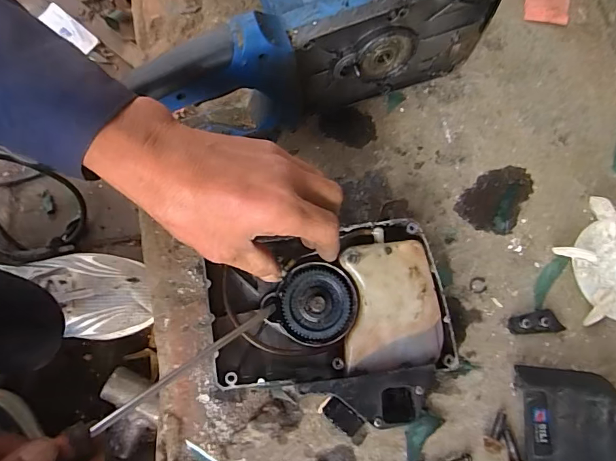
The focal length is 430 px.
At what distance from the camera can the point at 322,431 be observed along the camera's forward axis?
0.365 meters

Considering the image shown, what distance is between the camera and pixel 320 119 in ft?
1.474

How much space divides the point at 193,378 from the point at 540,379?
0.986 feet

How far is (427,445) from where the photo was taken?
361 millimetres

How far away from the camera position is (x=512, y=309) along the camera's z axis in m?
0.394

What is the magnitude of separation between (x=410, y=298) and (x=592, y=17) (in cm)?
40.3

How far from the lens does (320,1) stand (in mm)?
360

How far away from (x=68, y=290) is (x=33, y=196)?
19.6cm

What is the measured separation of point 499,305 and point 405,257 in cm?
11.5

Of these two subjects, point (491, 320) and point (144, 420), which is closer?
point (491, 320)

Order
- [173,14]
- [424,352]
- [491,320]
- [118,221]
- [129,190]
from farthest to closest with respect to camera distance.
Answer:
[118,221] > [173,14] > [491,320] > [424,352] > [129,190]

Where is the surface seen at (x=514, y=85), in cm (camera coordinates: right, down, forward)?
(22.3, -15.7, 46.3)

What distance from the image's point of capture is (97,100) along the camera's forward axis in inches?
9.65

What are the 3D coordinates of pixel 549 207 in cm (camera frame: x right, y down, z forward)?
(23.9, -2.2, 42.6)

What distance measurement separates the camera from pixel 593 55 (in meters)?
0.474

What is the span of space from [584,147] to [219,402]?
444 mm

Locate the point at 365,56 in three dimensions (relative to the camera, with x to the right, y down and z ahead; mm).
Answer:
(53, -159, 392)

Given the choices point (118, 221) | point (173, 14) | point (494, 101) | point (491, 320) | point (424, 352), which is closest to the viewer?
point (424, 352)

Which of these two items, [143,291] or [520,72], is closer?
[520,72]

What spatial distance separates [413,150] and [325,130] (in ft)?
0.303

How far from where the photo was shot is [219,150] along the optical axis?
0.264 meters

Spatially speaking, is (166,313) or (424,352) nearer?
(424,352)

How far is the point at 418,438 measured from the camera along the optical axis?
36.1 cm
